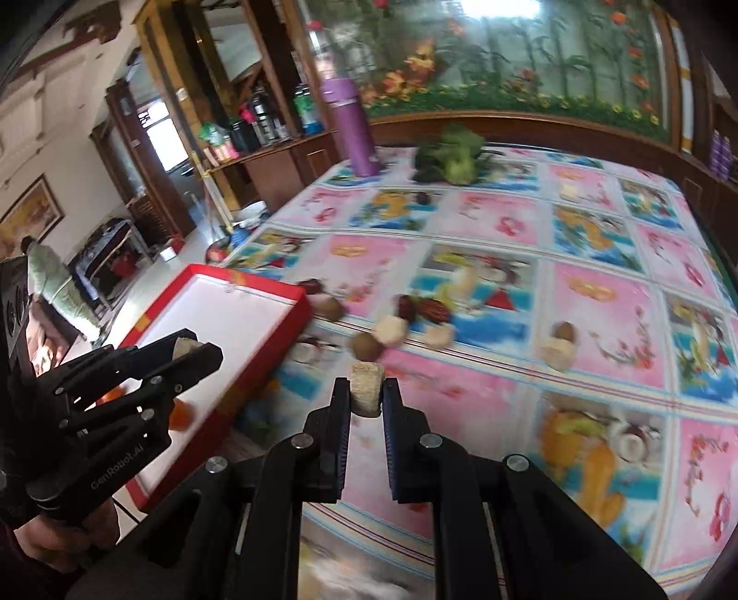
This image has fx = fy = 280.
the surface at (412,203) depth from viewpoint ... 40.3 cm
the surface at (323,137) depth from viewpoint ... 131.5 cm
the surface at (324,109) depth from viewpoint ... 121.7 cm
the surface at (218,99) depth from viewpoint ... 147.5 cm
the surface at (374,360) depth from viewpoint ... 22.9 cm
